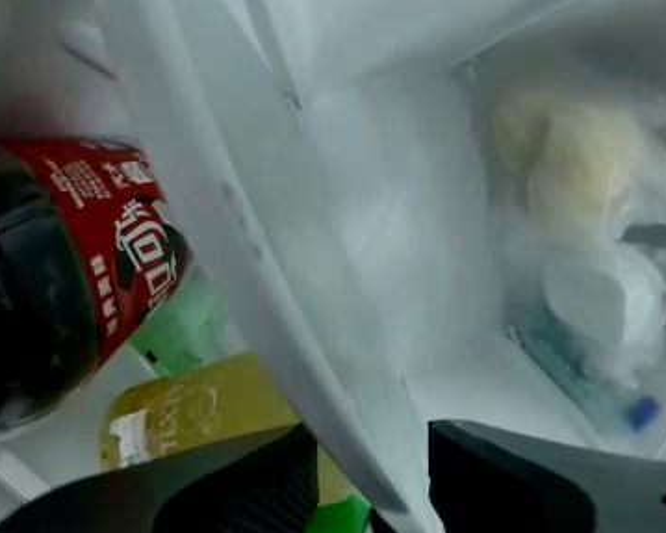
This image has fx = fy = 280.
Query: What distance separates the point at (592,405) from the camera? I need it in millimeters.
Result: about 208 millimeters
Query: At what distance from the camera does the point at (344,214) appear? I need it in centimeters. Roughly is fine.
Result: about 32 centimeters
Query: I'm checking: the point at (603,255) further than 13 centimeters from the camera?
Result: yes
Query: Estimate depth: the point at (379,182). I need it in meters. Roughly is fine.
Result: about 0.31 meters
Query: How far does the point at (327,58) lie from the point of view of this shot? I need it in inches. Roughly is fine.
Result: about 7 inches
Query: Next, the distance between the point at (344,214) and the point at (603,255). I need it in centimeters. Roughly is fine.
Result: about 26 centimeters
